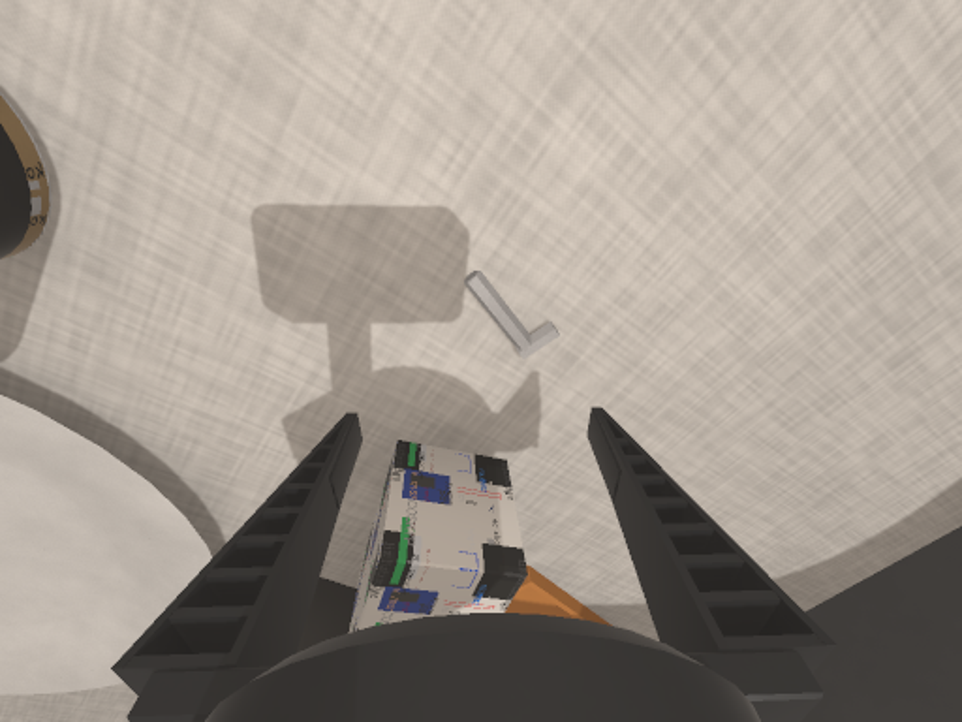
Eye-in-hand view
gripper pushed 2cm where it points... still short of the hex key?
(a) No
(b) Yes

(b)

How far left or right should I steer the arm to line up with the surface at (585, 32)?
(a) right by 3cm
(b) left by 3cm

(a)

The hex key is to the right of the end effector, true?
(a) No
(b) Yes

(b)

Fingertips: closer than 10cm to the box located at (440, 538)?
(a) No
(b) Yes

(b)

